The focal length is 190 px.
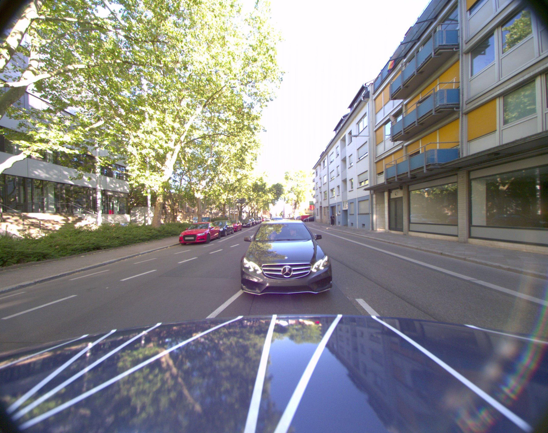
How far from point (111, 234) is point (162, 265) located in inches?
258

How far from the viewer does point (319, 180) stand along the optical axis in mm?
39960

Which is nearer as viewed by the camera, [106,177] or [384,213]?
[384,213]

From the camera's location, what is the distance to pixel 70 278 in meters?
6.15

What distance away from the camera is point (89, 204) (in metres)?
22.2

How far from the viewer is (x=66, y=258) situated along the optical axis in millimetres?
7963

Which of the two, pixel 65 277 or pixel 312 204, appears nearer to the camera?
pixel 65 277

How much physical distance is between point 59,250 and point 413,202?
1899cm

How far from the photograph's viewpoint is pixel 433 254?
793 centimetres

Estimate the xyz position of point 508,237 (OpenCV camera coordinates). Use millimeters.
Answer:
(8887, 712, 7332)

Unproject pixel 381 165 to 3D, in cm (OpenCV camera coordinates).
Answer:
(889, -442, 1600)

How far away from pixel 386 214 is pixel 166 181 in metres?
17.6

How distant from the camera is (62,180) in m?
19.3

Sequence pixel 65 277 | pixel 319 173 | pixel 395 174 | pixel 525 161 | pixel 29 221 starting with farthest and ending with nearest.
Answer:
pixel 319 173, pixel 29 221, pixel 395 174, pixel 525 161, pixel 65 277

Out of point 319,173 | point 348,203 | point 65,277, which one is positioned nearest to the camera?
point 65,277

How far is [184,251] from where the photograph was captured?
1042cm

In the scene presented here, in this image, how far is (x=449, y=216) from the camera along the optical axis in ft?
41.9

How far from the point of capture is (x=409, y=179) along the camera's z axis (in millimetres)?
10578

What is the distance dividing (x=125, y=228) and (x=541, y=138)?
752 inches

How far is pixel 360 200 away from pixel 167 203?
39.2 meters

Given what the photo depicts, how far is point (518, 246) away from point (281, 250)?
9157 mm

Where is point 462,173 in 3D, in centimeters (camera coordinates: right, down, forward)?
(875, -211, 900)

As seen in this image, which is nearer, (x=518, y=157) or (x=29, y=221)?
(x=518, y=157)
